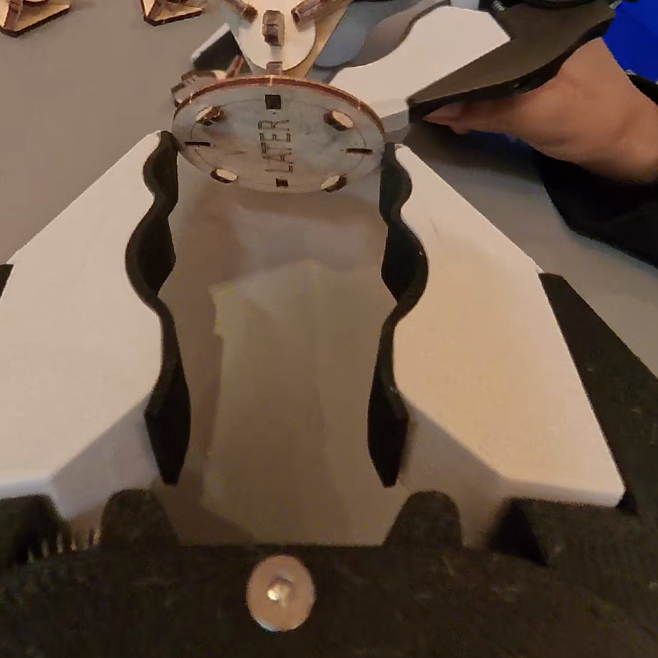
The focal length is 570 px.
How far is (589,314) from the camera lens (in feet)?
0.292

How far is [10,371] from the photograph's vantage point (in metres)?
0.075

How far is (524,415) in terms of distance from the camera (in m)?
0.076

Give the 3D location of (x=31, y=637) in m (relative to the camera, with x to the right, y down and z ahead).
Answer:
(-0.025, 0.024, 0.053)

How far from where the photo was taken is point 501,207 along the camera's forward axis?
28.0 centimetres

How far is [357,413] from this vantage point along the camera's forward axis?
194mm

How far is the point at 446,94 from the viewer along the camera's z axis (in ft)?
0.584

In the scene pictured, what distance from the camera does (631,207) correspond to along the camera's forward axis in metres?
0.297

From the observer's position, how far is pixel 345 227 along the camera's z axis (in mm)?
221

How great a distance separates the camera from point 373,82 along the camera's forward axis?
0.181 metres
